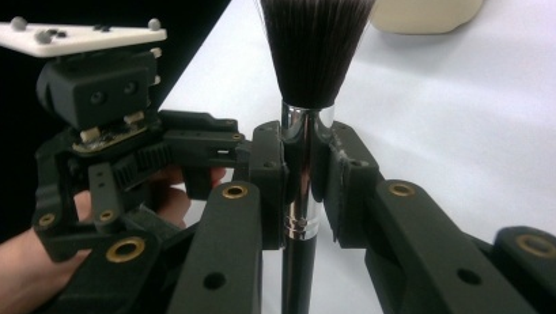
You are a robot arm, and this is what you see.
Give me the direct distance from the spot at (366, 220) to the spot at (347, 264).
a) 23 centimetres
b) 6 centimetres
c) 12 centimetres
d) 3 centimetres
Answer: c)
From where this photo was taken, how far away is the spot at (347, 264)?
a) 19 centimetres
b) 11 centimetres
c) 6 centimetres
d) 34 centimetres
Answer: a)
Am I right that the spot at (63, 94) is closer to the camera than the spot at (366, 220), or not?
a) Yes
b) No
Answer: b)
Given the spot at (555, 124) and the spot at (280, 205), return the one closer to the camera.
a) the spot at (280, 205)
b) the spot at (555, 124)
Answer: a)
